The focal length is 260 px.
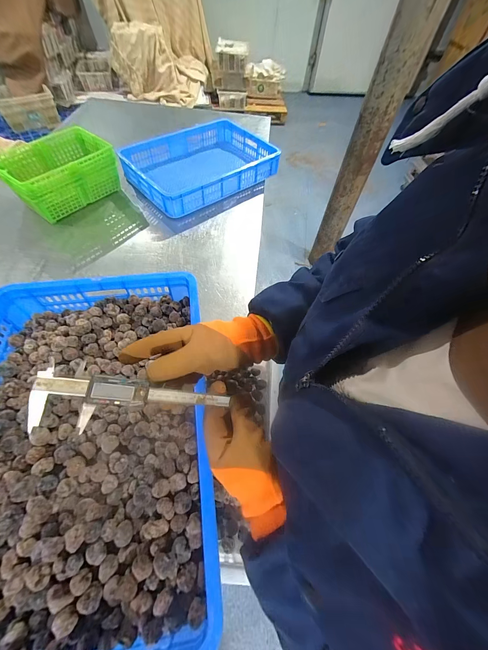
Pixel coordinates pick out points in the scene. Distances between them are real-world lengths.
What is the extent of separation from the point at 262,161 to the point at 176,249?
1.810 feet

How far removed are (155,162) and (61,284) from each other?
0.866m

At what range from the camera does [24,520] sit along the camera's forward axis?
0.376 m

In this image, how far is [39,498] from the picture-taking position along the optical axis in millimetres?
394

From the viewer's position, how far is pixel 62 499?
1.332 ft

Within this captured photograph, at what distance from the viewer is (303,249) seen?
79.07 inches

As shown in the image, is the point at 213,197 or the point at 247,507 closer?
the point at 247,507

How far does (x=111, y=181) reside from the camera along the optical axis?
100.3cm

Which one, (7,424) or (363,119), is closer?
(7,424)

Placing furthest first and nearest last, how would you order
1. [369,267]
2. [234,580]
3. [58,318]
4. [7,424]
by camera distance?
[58,318] > [7,424] > [234,580] > [369,267]

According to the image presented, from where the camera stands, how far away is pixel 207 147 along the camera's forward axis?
1.226 metres

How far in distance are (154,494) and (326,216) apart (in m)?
1.683

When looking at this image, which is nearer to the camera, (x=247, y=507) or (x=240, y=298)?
(x=247, y=507)

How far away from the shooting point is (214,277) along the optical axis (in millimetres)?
851

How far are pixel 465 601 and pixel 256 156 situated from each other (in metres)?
1.439

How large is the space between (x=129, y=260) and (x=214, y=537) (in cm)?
79.1

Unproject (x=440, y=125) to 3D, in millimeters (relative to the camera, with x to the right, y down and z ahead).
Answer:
(133, -136, 169)

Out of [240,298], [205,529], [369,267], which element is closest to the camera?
[369,267]

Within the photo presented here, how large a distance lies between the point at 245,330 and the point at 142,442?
287 mm

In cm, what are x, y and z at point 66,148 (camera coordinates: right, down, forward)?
(-66.6, -67.0, 97.4)

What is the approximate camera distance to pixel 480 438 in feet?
0.388

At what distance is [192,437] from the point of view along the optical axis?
454 mm

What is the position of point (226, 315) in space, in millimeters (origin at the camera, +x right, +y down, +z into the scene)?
(-50, -32, 775)
